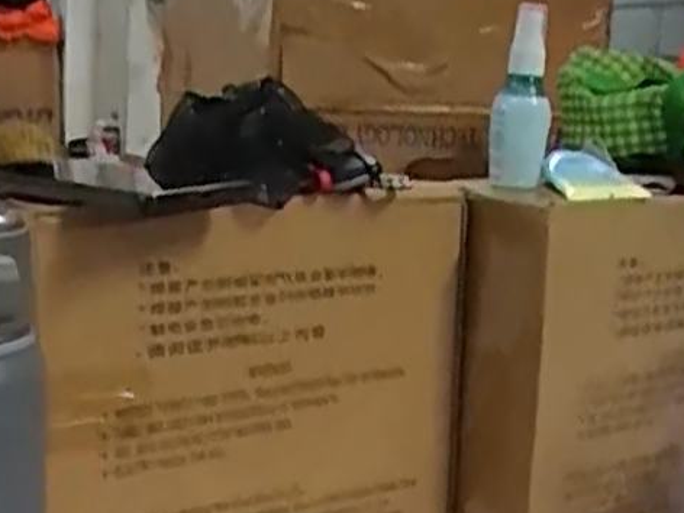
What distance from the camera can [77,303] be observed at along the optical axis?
540 millimetres

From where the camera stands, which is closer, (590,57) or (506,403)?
(506,403)

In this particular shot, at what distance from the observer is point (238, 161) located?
56.4cm

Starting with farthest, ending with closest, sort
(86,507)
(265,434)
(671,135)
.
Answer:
1. (671,135)
2. (265,434)
3. (86,507)

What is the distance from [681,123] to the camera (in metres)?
0.712

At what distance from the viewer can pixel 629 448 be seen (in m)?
0.689

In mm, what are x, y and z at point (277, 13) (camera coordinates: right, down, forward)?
(-54, -202, 847)

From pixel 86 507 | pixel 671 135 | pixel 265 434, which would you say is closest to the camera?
pixel 86 507

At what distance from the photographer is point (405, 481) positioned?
0.669 m

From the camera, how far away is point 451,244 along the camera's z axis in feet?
2.162

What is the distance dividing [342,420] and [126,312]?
0.167 meters

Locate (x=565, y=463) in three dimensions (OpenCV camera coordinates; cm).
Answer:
(14.5, 13.4, 65.8)

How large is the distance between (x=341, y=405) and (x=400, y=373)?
0.145 feet

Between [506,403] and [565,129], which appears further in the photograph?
[565,129]

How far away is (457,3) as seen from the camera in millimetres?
863

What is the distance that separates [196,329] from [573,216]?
0.240 m

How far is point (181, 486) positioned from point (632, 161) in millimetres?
404

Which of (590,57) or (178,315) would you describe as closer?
(178,315)

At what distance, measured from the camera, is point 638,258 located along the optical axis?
2.165ft

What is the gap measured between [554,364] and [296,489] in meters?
0.183

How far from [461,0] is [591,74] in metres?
0.150

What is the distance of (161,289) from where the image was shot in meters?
0.564

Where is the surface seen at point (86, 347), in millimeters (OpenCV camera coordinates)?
(-138, 49, 549)
